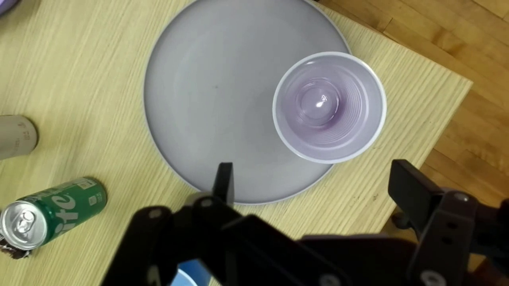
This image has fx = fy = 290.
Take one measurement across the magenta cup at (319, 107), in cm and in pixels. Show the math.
Real size ≈ 9.1 cm
Edge pixels: (272, 107), (386, 107)
Apparent size = 386 − 272 = 114 px
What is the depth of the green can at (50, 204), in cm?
32.0
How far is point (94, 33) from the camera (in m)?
0.379
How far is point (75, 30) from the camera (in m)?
0.381
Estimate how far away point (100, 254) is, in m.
0.418
